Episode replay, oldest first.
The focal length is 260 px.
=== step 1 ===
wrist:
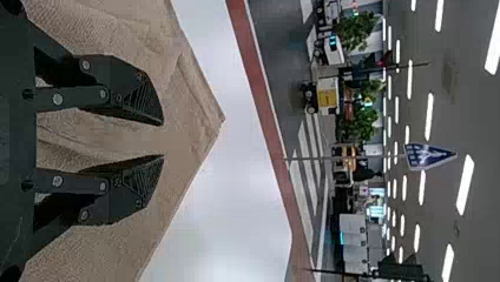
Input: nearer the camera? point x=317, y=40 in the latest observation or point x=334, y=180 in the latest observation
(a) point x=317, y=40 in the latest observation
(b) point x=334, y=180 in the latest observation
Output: a
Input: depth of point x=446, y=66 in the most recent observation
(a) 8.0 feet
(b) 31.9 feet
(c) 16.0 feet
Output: c
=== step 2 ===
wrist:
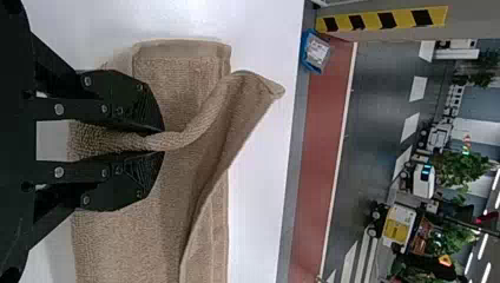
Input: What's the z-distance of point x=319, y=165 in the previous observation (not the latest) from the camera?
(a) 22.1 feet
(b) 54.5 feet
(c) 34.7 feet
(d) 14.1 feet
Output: a
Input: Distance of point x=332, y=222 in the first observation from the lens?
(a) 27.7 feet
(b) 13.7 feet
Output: a
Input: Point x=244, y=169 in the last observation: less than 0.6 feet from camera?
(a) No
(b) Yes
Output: a
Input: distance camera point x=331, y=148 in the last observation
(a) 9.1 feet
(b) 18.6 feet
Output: a
